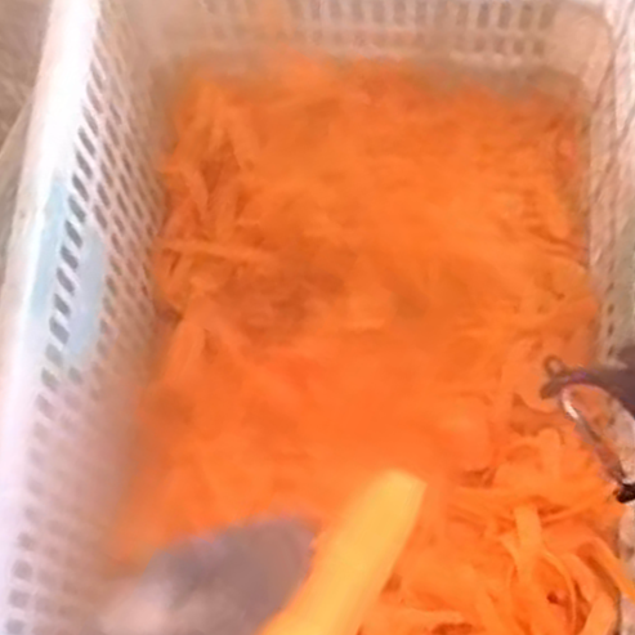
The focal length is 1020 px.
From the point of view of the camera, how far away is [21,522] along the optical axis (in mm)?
634

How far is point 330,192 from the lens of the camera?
95.9cm

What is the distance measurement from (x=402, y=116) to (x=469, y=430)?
31.7 centimetres

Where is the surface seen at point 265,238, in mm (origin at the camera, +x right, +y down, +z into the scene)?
(-46, -70, 960)

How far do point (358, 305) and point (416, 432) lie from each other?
155 mm

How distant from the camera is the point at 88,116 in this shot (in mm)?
768

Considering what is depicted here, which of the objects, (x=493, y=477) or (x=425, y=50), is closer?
(x=493, y=477)

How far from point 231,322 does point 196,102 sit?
206mm

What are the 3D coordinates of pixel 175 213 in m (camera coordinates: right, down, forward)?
(-0.130, -0.094, 0.972)

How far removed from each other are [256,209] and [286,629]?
0.639 metres

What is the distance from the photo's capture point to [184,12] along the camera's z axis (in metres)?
0.919

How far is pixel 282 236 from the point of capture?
0.957 meters

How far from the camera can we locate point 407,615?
69.9cm

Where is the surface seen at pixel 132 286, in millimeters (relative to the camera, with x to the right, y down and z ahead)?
(-152, -23, 867)

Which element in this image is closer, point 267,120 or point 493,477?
point 493,477

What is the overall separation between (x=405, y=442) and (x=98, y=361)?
0.247 metres

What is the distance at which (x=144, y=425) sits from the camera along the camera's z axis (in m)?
0.908

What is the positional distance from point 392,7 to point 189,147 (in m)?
0.229

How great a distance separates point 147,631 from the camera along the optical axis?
1.151ft

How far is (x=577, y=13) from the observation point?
34.49 inches
